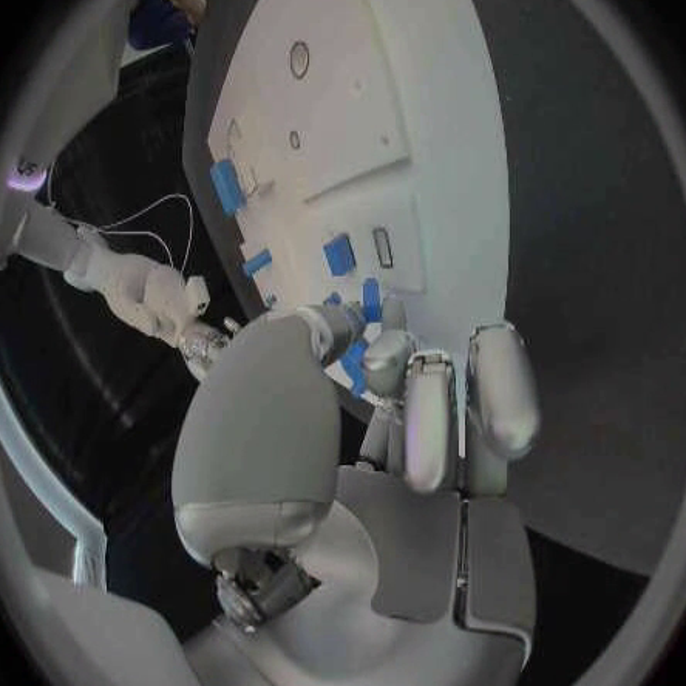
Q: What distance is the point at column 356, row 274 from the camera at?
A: 16.9 centimetres.
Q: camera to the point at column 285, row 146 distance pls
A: 14.3 centimetres.
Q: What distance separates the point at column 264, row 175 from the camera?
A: 17.9 centimetres.
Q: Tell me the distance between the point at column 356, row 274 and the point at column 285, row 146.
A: 10.9 centimetres.
